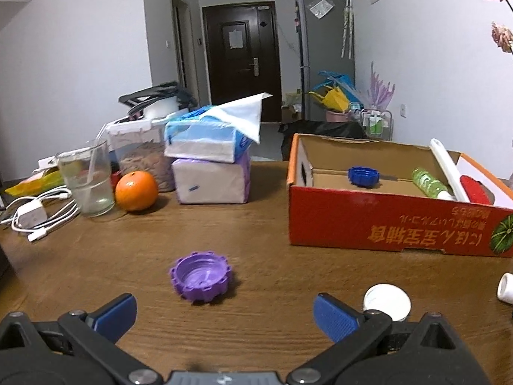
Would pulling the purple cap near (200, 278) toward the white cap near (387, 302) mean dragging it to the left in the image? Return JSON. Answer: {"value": "no"}
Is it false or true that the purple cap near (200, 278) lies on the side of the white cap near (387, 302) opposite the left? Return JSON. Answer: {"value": "false"}
